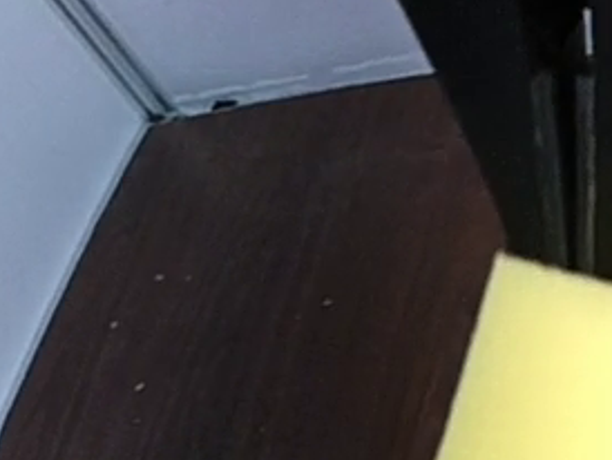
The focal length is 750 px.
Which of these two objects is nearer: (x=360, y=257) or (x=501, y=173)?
(x=501, y=173)

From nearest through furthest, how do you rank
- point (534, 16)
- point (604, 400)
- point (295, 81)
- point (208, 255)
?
1. point (604, 400)
2. point (534, 16)
3. point (208, 255)
4. point (295, 81)

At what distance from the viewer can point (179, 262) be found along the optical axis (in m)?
0.670

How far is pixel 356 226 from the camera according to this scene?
59.4cm

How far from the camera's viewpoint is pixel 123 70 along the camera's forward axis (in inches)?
33.73

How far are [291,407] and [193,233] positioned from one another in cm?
23.4

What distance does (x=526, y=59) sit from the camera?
10.4cm

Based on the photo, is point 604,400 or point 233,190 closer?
point 604,400

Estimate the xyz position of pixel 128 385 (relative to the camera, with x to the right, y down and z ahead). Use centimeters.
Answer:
(-14.8, 12.5, 60.1)

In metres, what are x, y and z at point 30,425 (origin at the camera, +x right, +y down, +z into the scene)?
(-0.251, 0.169, 0.632)

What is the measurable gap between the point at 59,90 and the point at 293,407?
1.558 feet

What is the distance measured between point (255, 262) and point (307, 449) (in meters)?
0.187

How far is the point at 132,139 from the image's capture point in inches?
34.17

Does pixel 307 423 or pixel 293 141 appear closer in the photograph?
pixel 307 423

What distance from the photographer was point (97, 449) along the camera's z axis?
1.882ft

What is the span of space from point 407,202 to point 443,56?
1.566 ft

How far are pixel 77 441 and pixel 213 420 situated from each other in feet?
0.463

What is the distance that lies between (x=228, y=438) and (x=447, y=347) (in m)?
0.169

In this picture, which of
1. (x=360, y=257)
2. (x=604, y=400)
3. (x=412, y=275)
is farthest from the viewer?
(x=360, y=257)

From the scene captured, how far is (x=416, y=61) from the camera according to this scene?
28.34 inches

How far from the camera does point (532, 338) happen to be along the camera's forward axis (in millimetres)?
84

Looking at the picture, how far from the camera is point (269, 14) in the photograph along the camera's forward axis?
75.7 centimetres

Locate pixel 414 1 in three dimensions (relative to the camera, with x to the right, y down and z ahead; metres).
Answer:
(0.016, -0.034, 0.108)
